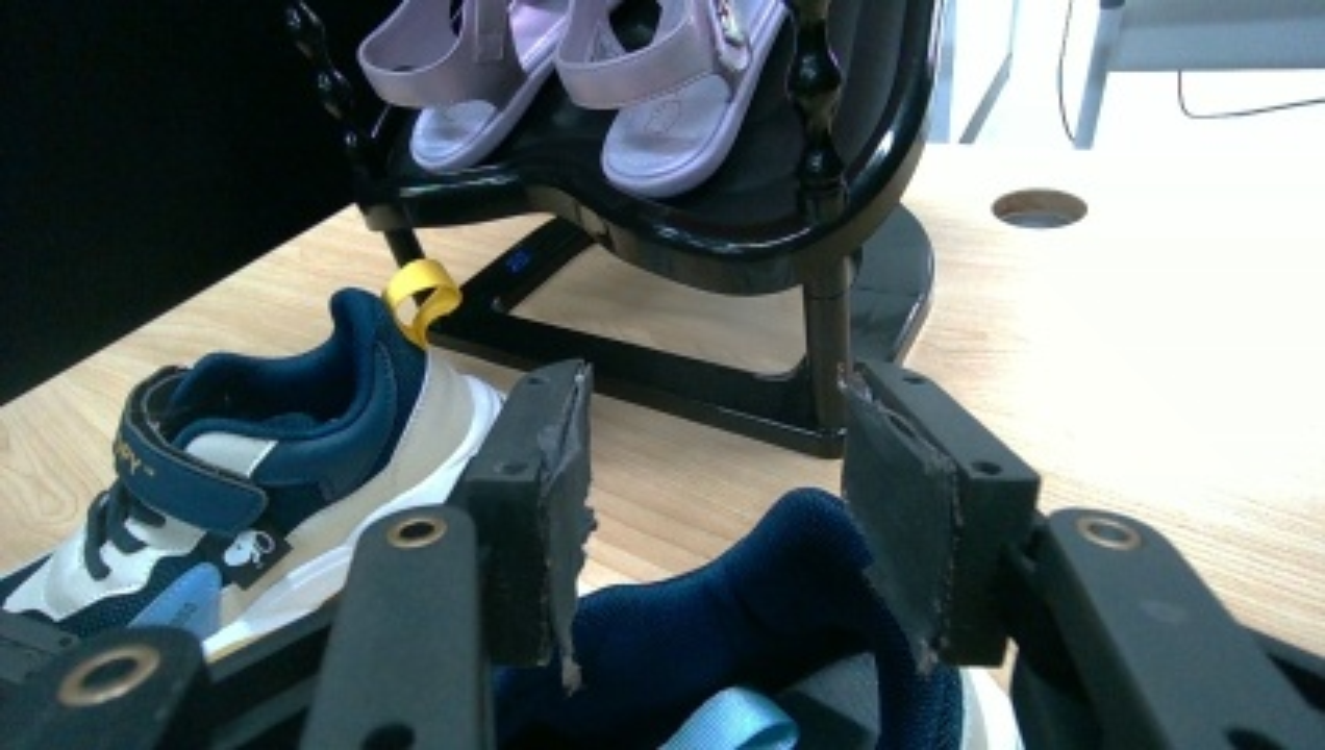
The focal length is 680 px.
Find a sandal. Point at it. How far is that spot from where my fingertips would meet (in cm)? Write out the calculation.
Where the fingertips would meet: at (713, 413), depth: about 11.2 cm
Sandal: at (467, 73), depth: about 28.4 cm
Forward = object depth - fingertip depth = 28.4 - 11.2 = 17.2 cm
Right of the fingertips: about -9.0 cm
Down from the fingertips: about -13.3 cm
Distance = sqrt(forward^2 + right^2 + down^2) = sqrt(17.2^2 + (-9.0)^2 + (-13.3)^2) = 23.5 cm
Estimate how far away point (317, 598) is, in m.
0.255
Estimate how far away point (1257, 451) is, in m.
0.244
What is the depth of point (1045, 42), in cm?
206.9
